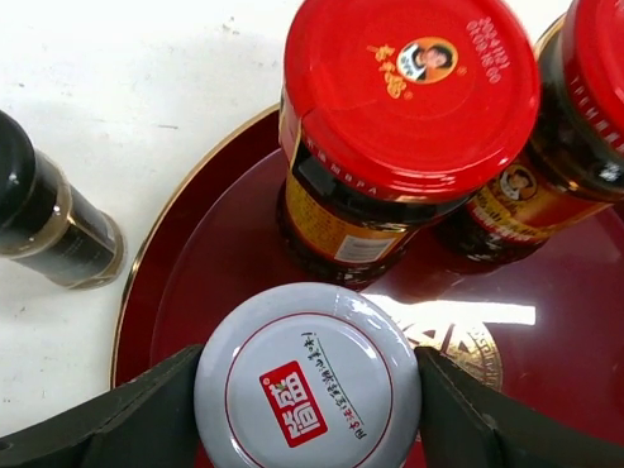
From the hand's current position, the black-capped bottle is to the left.
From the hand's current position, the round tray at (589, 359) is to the right.
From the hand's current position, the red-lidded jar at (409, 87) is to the right.
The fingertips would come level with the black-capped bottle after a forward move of 1.3 inches.
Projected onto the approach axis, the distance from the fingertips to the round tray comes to 2.4 inches.
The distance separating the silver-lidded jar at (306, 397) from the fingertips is 1.0 inches.
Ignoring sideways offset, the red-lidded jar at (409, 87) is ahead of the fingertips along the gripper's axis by 1.4 inches.
